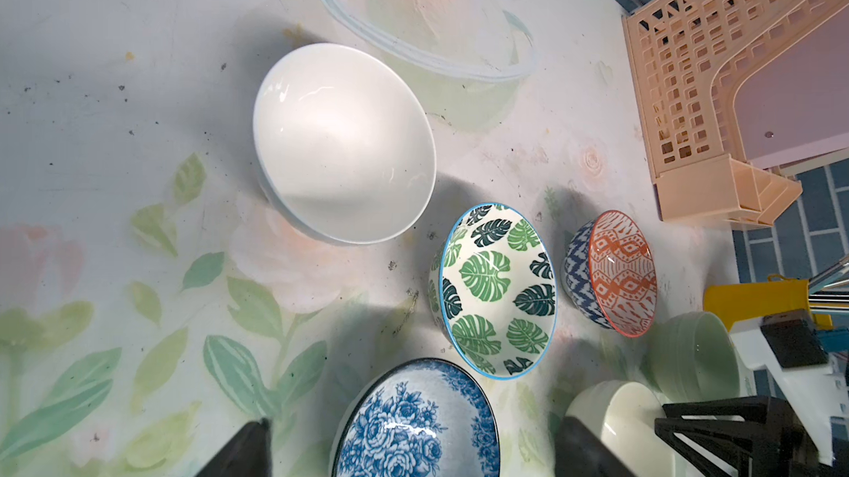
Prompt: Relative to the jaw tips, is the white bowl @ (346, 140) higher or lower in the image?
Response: higher

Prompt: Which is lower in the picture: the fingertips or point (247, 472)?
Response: point (247, 472)

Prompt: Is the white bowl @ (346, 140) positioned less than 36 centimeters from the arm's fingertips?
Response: yep

